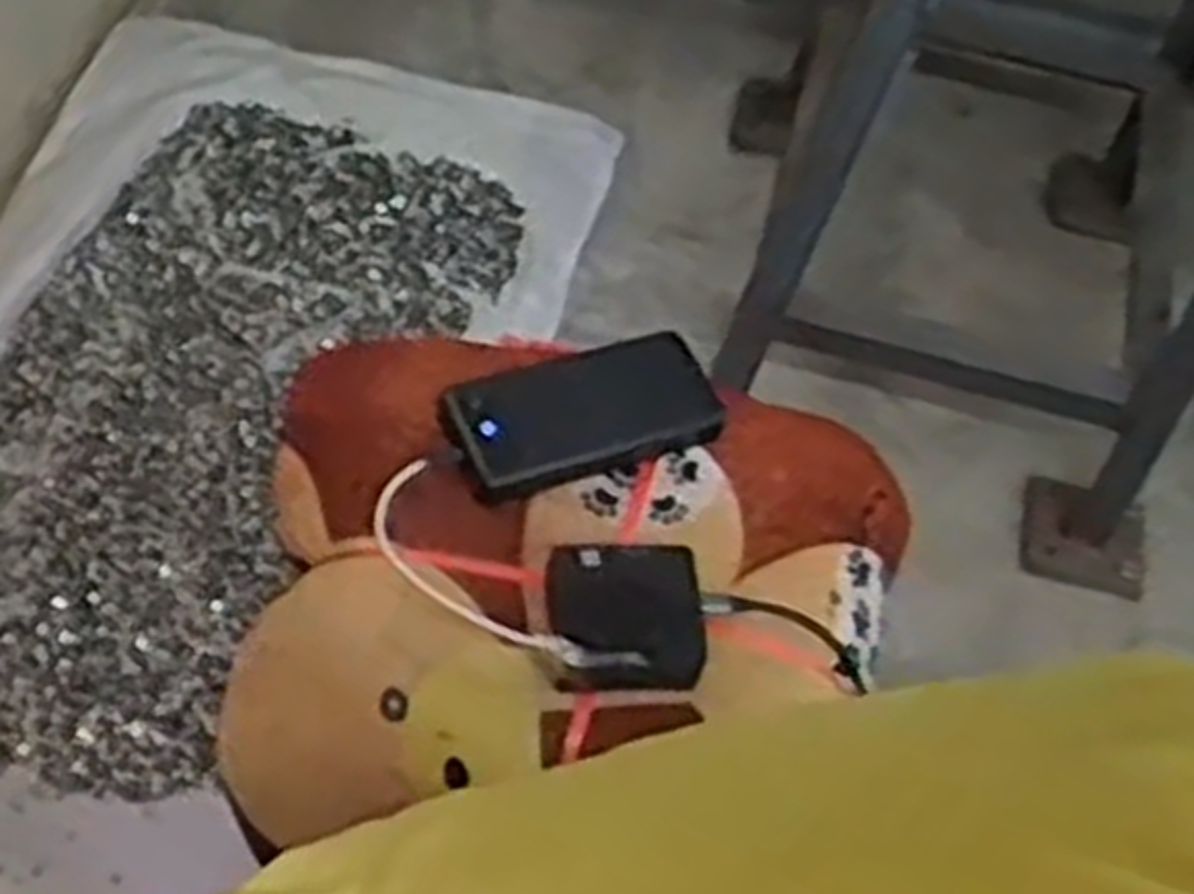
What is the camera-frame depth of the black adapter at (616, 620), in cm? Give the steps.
Opposite edges: (547, 618), (704, 619)
Real size across the line of sight ≈ 8.2 cm
Size in pixels = sqrt((704 - 547)^2 + (619 - 618)^2) = 157 px
Focal length ≈ 1570 px
Distance = focal length * real size / size in pixels = 1570 * 8.2 / 157 = 82.0 cm
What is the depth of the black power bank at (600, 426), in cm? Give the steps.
Opposite edges: (457, 449), (706, 374)
Real size across the line of sight ≈ 15.1 cm
Size in pixels = sqrt((706 - 457)^2 + (449 - 374)^2) = 260 px
Distance = focal length * real size / size in pixels = 1570 * 15.1 / 260 = 91.2 cm
